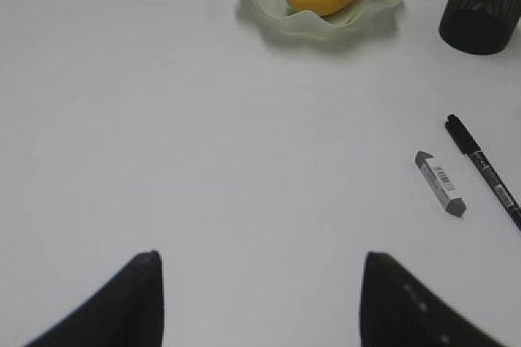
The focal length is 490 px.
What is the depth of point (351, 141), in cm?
46.8
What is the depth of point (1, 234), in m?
0.397
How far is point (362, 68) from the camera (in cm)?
53.7
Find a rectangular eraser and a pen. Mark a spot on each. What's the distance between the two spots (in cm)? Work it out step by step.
Rectangular eraser: at (441, 183), depth ≈ 41.9 cm
Pen: at (463, 138), depth ≈ 46.2 cm
Offset in the image plane ≈ 5.4 cm
Depth offset = 46.2 − 41.9 = 4.3 cm
Straight-line distance = √(offset in the image plane² + depth offset²) = √(5.4² + 4.3²) = 6.9 cm
